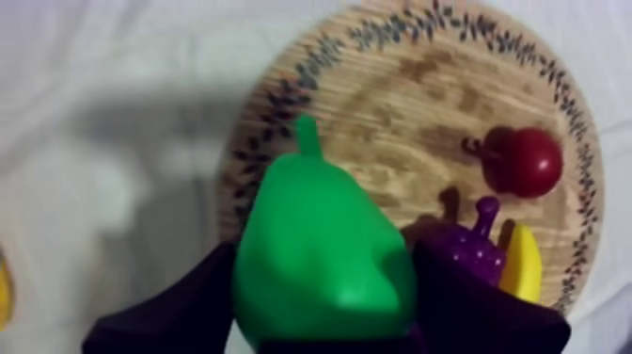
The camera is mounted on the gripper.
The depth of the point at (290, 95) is 9 in.
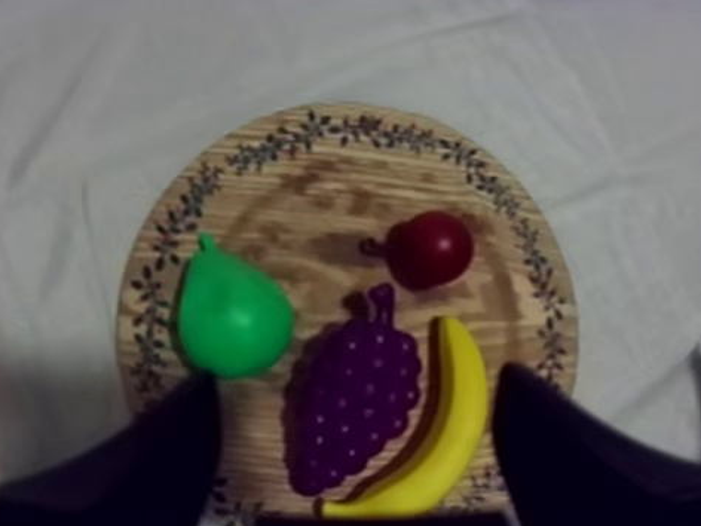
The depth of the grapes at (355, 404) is 13 in.
